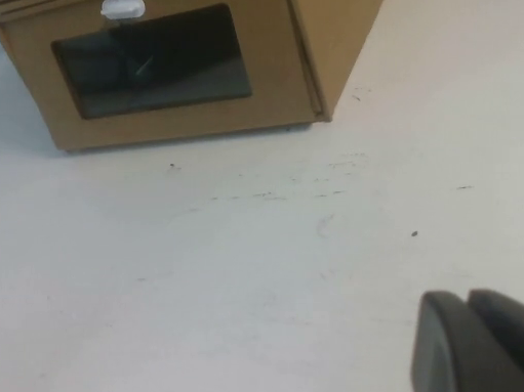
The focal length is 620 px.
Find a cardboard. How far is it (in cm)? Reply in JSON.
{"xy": [303, 18], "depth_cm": 45.0}
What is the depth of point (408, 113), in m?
0.466
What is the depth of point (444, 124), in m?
0.438
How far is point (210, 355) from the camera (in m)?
0.343
